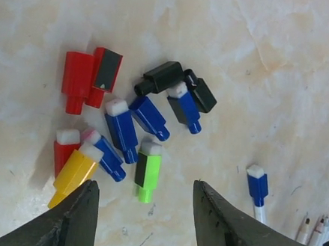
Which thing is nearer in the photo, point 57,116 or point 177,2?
point 57,116

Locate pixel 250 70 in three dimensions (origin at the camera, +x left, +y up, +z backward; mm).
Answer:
(-70, 42, -271)

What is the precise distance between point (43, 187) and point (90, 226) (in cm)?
7.7

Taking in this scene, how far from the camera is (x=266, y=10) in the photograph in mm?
269

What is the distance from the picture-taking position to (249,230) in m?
0.087

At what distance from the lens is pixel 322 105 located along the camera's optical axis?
1.135ft

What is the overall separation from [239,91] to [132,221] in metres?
0.133

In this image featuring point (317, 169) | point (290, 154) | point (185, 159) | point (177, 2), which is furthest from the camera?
point (317, 169)

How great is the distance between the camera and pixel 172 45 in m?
0.221

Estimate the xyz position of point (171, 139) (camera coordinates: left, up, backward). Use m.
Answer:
(-0.004, -0.012, -0.235)

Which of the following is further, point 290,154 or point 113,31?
point 290,154

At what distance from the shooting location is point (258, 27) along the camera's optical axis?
26.8 centimetres

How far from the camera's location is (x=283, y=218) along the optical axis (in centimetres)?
34.5

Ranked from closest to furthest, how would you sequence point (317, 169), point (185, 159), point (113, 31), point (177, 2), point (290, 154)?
point (113, 31)
point (177, 2)
point (185, 159)
point (290, 154)
point (317, 169)

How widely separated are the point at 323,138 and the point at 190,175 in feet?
0.619

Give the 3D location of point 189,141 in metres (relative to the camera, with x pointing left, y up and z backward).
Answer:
(-0.018, -0.014, -0.245)

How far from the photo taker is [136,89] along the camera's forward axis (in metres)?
0.204

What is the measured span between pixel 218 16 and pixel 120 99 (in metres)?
0.100

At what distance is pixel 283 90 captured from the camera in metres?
0.302

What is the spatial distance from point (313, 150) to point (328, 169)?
4.8 cm

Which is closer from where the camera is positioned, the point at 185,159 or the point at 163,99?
the point at 163,99

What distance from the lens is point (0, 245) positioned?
0.071m

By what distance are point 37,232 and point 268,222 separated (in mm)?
295
